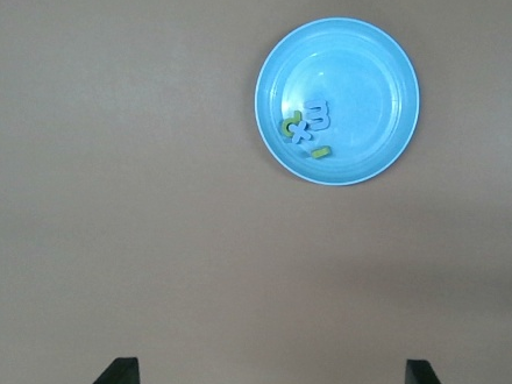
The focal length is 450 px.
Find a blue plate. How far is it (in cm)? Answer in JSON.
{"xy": [361, 59], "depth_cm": 55.7}
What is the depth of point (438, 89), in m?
0.567
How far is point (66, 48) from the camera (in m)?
0.566
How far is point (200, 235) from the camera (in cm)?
60.3
